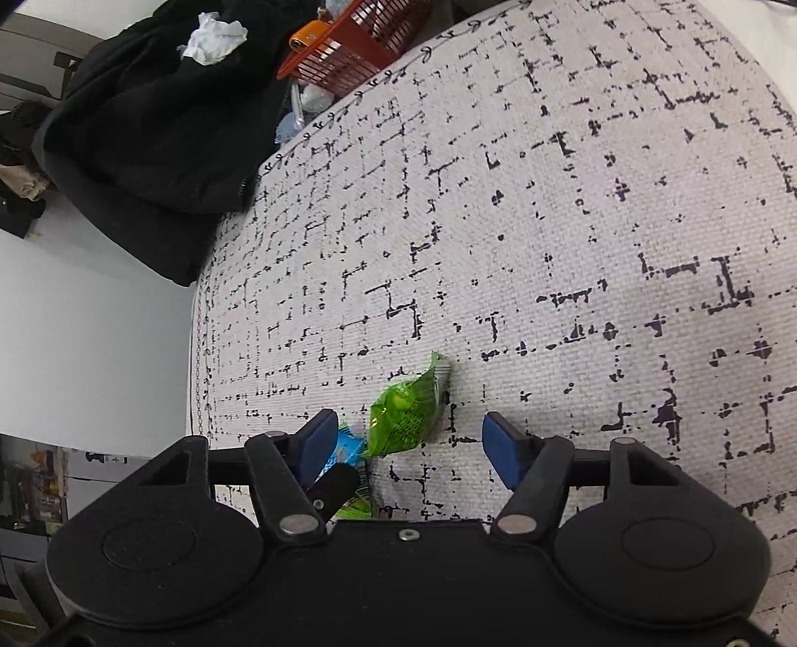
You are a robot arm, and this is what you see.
Set the gripper width for the green snack packet located at (x=405, y=412): how wide is it in cm? 3
Length of the green snack packet located at (x=405, y=412) (longest side) in cm? 6
